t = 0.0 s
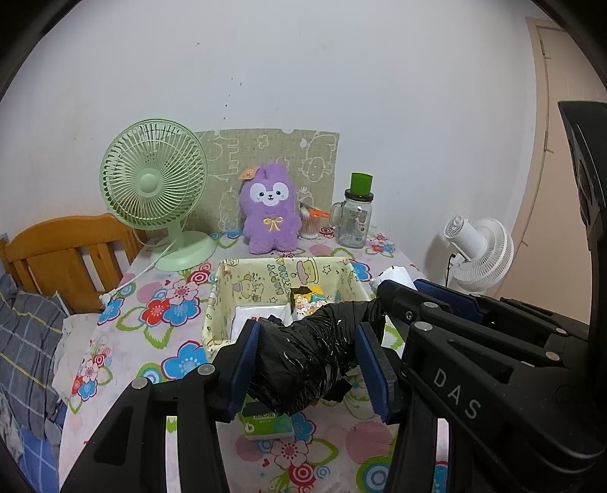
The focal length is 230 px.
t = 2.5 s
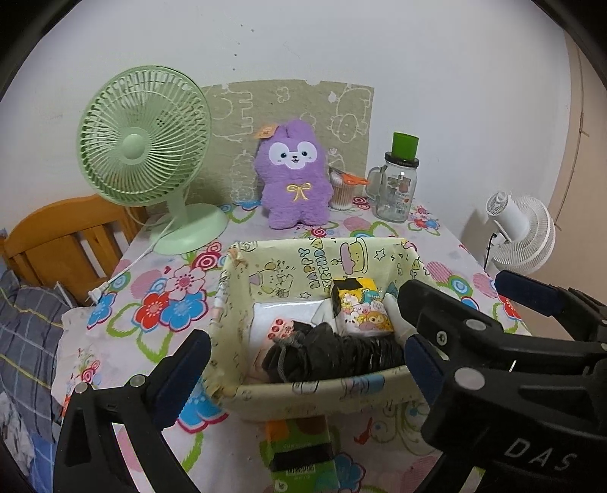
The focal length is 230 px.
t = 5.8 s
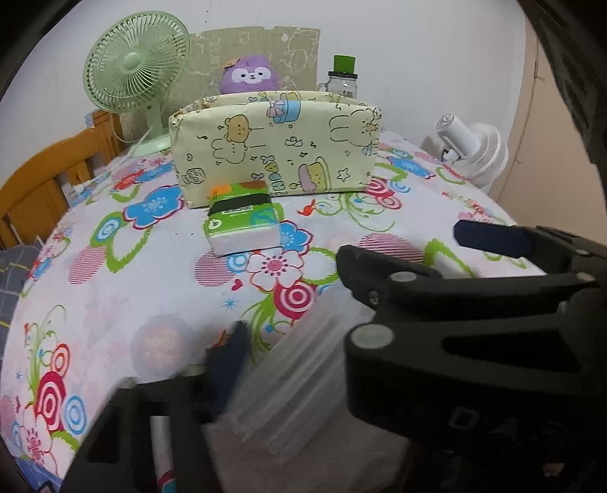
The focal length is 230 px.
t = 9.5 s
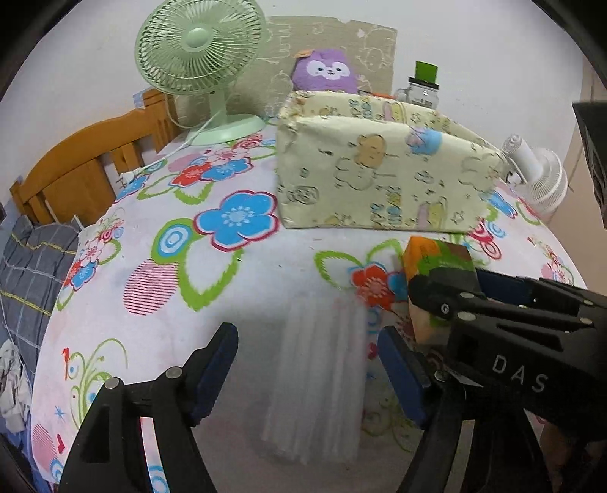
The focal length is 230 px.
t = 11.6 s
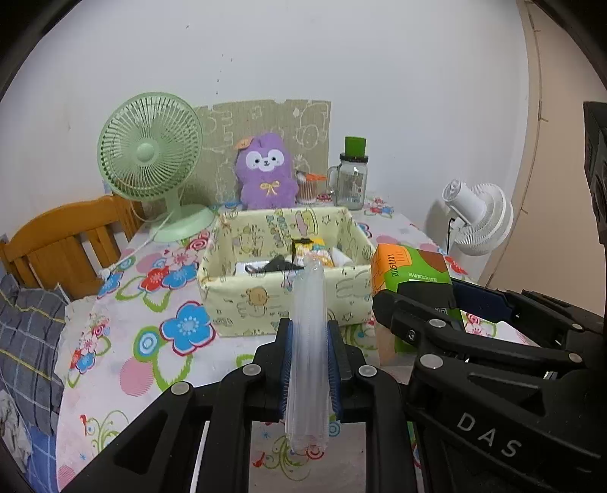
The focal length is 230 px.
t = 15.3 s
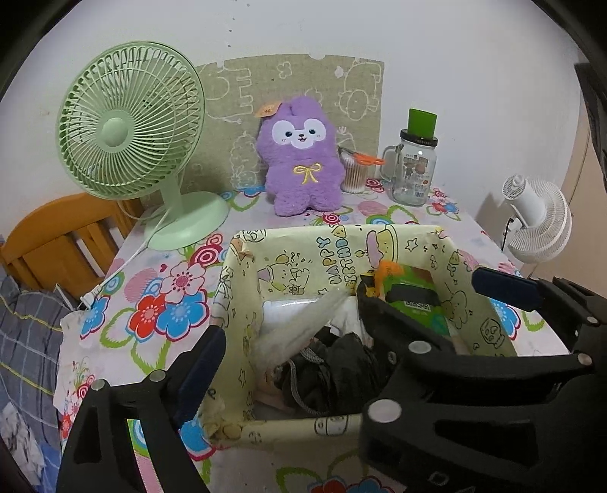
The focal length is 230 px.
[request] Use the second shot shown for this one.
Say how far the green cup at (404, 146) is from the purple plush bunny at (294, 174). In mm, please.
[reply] 218 millimeters.
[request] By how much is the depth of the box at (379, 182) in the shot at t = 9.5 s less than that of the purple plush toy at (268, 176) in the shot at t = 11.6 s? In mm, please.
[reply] 346 millimeters.
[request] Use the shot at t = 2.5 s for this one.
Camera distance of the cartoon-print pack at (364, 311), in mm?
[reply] 221 millimeters.
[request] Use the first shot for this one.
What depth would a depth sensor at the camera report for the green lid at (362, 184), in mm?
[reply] 512 millimeters.
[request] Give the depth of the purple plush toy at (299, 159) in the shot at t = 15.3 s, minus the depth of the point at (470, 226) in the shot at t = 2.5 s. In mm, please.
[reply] -358 millimeters.
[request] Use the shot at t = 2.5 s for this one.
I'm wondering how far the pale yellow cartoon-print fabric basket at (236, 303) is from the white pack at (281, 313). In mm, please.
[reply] 79 millimeters.
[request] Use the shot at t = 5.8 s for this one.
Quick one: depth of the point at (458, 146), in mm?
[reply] 581 millimeters.
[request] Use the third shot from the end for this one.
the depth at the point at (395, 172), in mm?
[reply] 147 millimeters.
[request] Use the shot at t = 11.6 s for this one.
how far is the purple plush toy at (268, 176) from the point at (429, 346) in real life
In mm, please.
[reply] 502 millimeters.
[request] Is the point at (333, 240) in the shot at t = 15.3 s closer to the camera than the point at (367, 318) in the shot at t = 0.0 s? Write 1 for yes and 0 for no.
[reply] 0
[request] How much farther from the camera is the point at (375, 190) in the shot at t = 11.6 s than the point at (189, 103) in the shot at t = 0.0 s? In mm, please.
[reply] 295 millimeters.
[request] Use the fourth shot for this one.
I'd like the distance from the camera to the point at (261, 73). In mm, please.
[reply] 408 millimeters.
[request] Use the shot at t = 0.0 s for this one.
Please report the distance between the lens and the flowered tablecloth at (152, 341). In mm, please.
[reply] 298 millimeters.
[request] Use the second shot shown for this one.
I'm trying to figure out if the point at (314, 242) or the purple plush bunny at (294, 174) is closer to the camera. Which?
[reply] The point at (314, 242).
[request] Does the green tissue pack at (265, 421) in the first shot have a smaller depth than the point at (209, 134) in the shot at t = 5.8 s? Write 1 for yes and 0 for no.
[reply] 0
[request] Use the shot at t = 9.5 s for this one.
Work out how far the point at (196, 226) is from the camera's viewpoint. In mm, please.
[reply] 206 millimeters.
